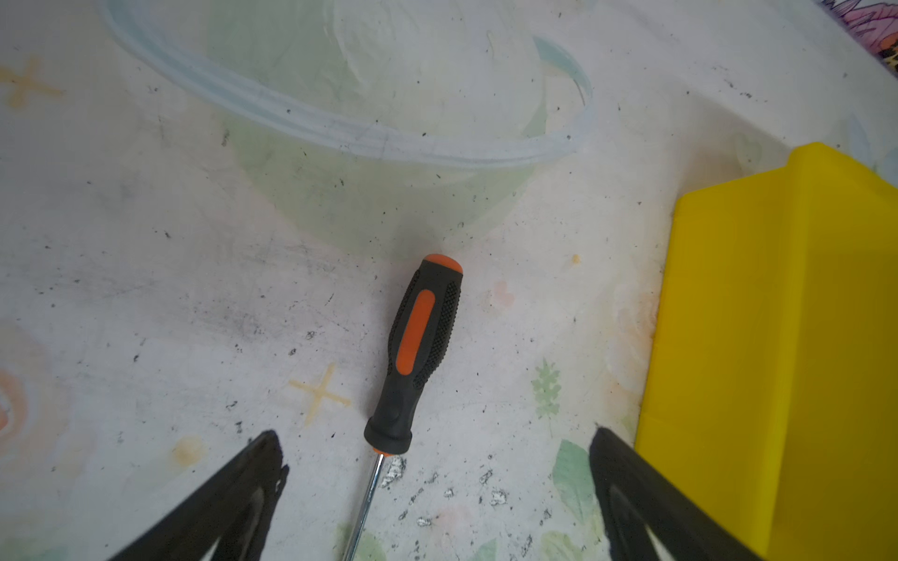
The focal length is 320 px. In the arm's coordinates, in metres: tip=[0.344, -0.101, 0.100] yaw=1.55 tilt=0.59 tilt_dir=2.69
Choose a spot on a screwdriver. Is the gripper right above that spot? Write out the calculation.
Screwdriver: at (417, 341)
Where the gripper would land: (400, 389)
Gap right in the image ≈ 0.008 m
Gap up in the image ≈ 0.023 m
Image right, in the arm's axes = (cos(yaw), sin(yaw)) = (cos(1.55), sin(1.55)) = (0.021, 1.000)
Image up, in the arm's axes = (-sin(yaw), cos(yaw)) = (-1.000, 0.021)
Move = gap right × image right + gap up × image up = 0.008 × (0.021, 1.000) + 0.023 × (-1.000, 0.021) = (-0.023, 0.008) m
Target = tip + move = (0.344, -0.101) + (-0.023, 0.008) = (0.321, -0.093) m
Distance to move = √((-0.023)² + 0.008²) = 0.024 m
Lined up (within 0.02 m)? 0.024 ≥ 0.02, so no
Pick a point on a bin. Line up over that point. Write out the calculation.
Bin: at (778, 341)
Where the gripper would land: (400, 389)
Gap right in the image ≈ 0.181 m
Gap up in the image ≈ 0.022 m
Image right, in the arm's axes = (cos(yaw), sin(yaw)) = (cos(1.55), sin(1.55)) = (0.021, 1.000)
Image up, in the arm's axes = (-sin(yaw), cos(yaw)) = (-1.000, 0.021)
Move = gap right × image right + gap up × image up = 0.181 × (0.021, 1.000) + 0.022 × (-1.000, 0.021) = (-0.018, 0.181) m
Target = tip + move = (0.344, -0.101) + (-0.018, 0.181) = (0.326, 0.080) m
Distance to move = √((-0.018)² + 0.181²) = 0.182 m
Lined up already (within 0.02 m)? 0.182 ≥ 0.02, so no
